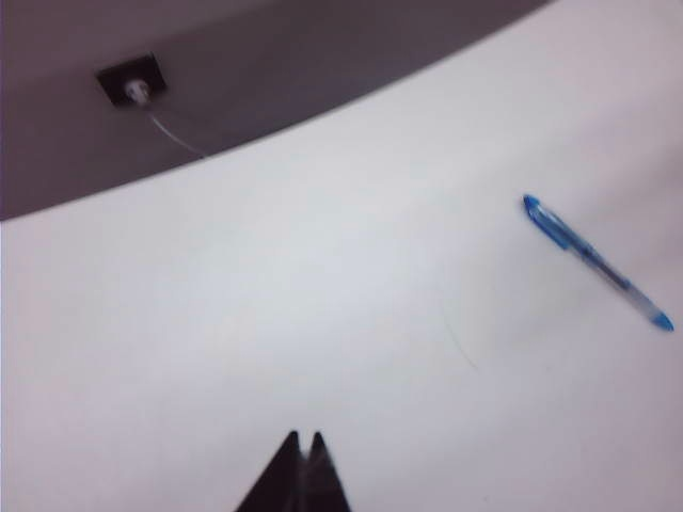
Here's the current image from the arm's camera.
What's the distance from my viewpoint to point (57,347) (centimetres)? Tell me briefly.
Point (57,347) sits 32.8 cm from the camera.
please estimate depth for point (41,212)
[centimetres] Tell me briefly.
Relative to the camera, point (41,212) sits at a depth of 35.5 cm.
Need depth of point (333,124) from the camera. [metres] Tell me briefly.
The estimated depth of point (333,124) from the camera is 0.399 m.
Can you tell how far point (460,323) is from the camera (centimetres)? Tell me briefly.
Looking through the camera, point (460,323) is about 35.8 cm away.
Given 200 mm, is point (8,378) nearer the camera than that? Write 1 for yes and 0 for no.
0
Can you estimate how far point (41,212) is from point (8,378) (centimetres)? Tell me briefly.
As the crow flies, point (8,378) to point (41,212) is 11.8 cm.
